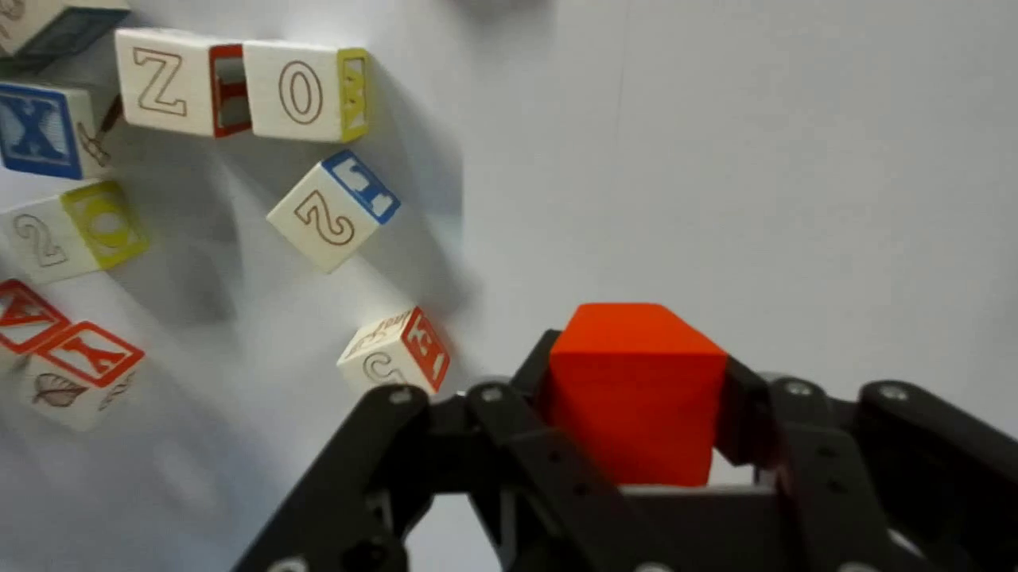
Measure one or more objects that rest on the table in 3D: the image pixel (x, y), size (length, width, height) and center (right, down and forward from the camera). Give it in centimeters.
- wooden alphabet block: [297, 90]; [3.3, 3.1, 3.2]; [-6.7, -7.0, 20.7] cm
- wooden alphabet block: [340, 202]; [3.4, 3.0, 3.2]; [-6.3, -3.1, 22.4] cm

